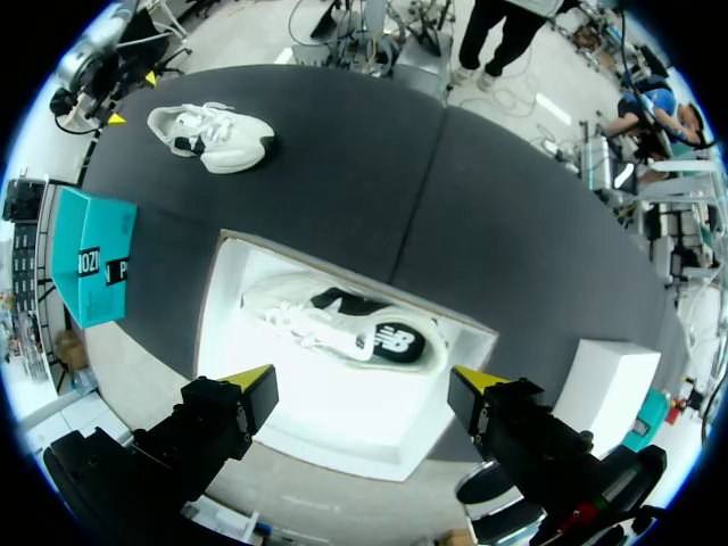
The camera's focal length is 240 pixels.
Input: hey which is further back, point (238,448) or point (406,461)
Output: Point (406,461)
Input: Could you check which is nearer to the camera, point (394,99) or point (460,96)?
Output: Point (394,99)
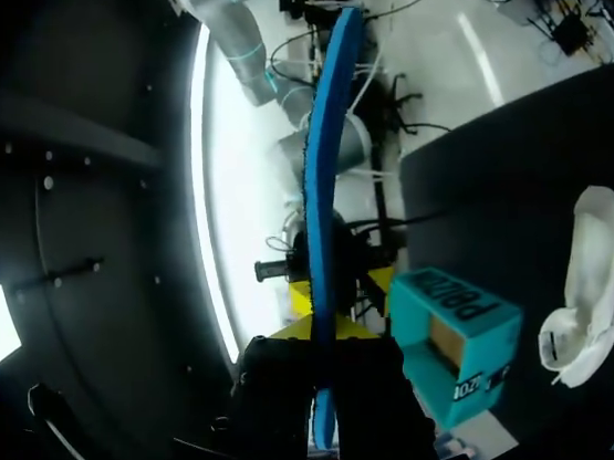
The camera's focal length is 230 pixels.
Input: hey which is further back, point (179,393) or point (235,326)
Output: Point (235,326)
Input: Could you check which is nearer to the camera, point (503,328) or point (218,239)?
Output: Point (503,328)
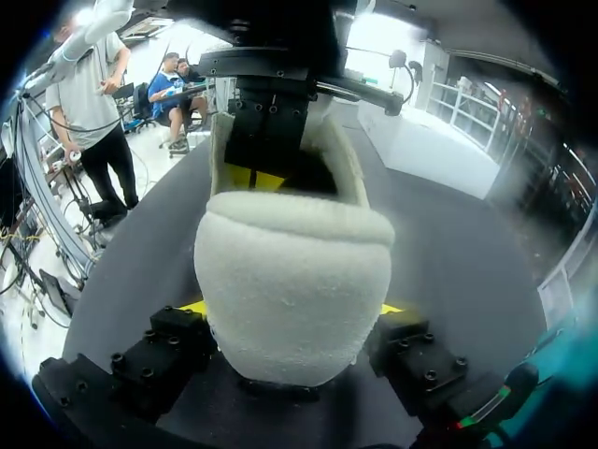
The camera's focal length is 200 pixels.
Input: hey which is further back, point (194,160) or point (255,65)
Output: Point (194,160)
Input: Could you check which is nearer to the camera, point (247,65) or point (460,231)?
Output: Point (247,65)
